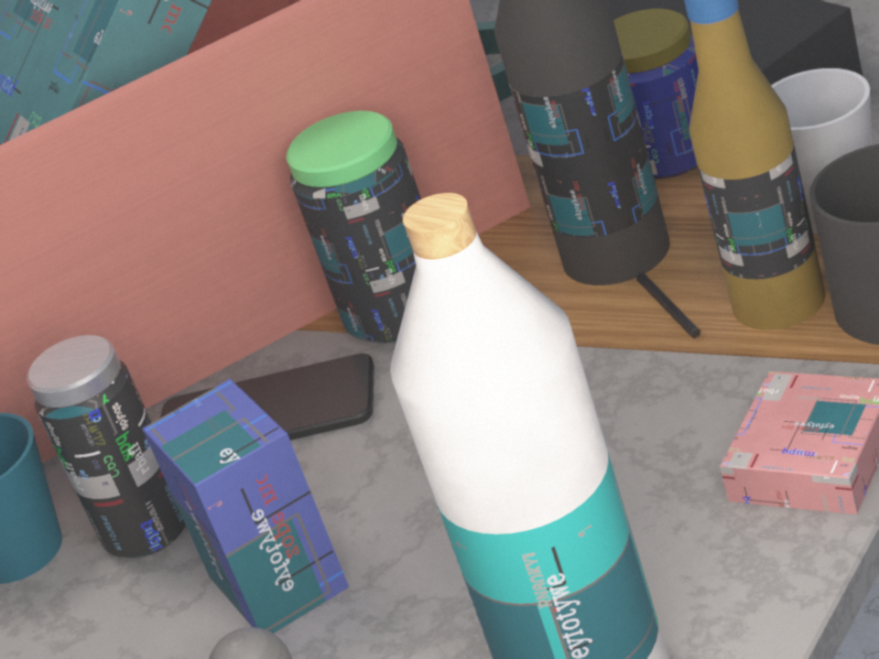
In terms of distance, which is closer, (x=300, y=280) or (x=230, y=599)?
(x=230, y=599)

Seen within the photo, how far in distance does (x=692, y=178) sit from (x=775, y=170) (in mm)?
235

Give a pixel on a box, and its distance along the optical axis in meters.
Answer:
(806, 444), 1.186 meters

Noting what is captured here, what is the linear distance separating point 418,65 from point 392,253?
140 millimetres

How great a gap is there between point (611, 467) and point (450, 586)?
0.728ft

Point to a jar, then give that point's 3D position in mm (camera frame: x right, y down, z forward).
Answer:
(104, 445), at (-202, 70, 1262)

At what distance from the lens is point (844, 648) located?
2.390m

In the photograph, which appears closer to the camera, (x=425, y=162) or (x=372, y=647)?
(x=372, y=647)

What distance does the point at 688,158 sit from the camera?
1493mm

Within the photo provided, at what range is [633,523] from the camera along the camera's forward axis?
1216mm

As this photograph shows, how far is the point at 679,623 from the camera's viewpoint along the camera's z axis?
3.737ft

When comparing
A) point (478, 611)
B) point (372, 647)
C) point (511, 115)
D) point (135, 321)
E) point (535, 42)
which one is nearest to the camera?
point (478, 611)

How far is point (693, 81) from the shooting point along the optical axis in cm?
147.1

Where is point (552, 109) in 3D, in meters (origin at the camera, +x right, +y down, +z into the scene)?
(0.072, -0.141, 1.343)

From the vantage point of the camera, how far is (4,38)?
1614mm

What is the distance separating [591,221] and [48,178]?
355 mm

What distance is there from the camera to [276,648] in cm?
115.5

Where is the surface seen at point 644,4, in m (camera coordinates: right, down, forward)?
(0.156, -0.249, 1.601)

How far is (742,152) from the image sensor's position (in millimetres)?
1252
